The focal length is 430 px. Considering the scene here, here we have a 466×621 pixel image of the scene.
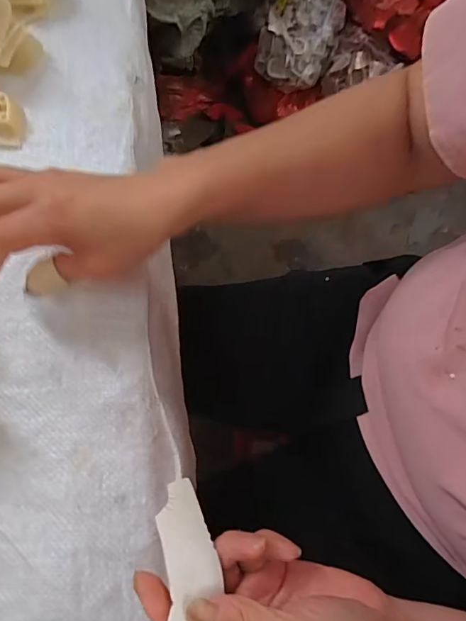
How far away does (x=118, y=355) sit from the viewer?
297 millimetres

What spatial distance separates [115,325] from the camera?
11.97 inches

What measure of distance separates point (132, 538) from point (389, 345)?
0.22 m

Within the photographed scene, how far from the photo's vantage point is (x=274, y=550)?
22.1 centimetres

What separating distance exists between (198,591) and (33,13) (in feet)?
1.56

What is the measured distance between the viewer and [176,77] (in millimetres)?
1192

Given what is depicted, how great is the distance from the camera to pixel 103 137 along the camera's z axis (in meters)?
0.36

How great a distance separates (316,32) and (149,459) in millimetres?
1139

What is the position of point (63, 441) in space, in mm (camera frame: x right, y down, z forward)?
(-116, 90, 272)

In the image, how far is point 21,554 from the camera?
243 millimetres

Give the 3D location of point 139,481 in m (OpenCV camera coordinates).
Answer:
(-0.062, 0.114, 0.265)

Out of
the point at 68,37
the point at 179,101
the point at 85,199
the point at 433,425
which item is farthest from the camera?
the point at 179,101

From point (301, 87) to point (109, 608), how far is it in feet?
3.98

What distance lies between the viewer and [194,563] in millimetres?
211

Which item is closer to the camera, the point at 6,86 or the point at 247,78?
the point at 6,86

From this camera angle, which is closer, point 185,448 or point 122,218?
point 122,218

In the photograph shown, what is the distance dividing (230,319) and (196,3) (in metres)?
0.87

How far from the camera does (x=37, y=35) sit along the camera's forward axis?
0.39 m

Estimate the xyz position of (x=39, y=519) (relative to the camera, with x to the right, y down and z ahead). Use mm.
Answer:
(-126, 136, 251)

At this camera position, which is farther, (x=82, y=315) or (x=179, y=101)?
(x=179, y=101)

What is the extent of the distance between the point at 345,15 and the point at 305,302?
3.190ft

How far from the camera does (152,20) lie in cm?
97.7

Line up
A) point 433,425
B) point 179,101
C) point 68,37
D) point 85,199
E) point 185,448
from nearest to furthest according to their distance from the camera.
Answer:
point 85,199 < point 433,425 < point 185,448 < point 68,37 < point 179,101
